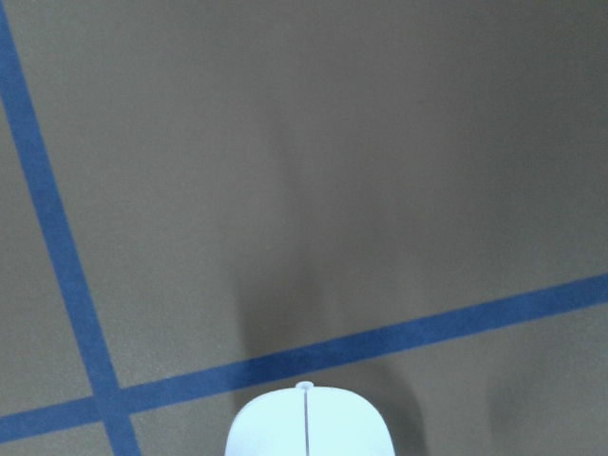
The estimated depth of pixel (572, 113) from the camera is 0.155 meters.
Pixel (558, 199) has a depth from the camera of 0.159 meters.
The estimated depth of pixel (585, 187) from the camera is 0.158 meters.
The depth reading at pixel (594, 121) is 0.155 meters.
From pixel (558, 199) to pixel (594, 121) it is 0.030 meters.
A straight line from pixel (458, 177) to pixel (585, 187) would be 0.046 meters long.
